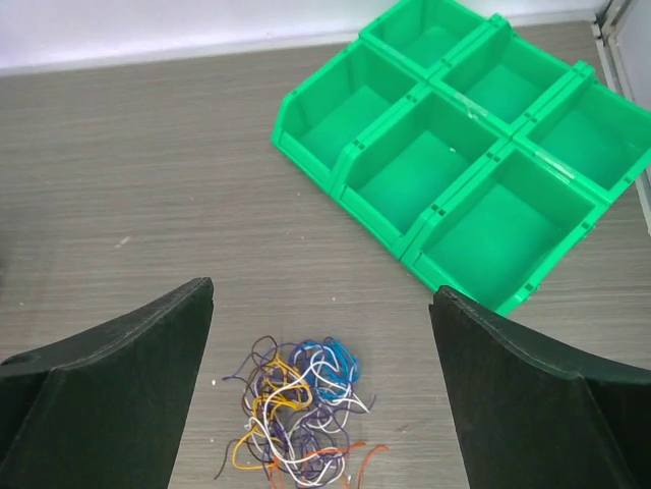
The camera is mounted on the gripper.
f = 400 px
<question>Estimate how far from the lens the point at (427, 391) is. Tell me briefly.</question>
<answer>Measured from the camera, the point at (427, 391) is 0.436 m away.</answer>
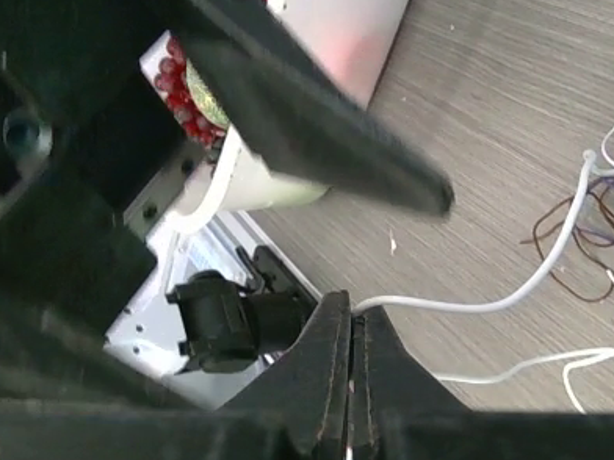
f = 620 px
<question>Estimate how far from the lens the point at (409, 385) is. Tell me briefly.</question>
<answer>Measured from the camera, the point at (409, 385) is 0.089 m away.</answer>
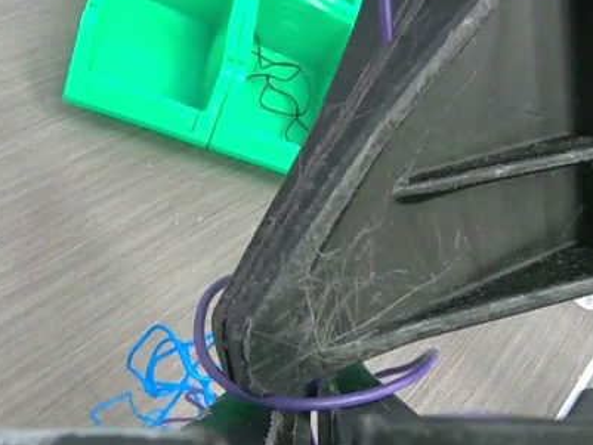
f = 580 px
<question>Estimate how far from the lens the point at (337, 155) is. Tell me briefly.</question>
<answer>Measured from the camera, the point at (337, 155) is 0.088 m away.</answer>
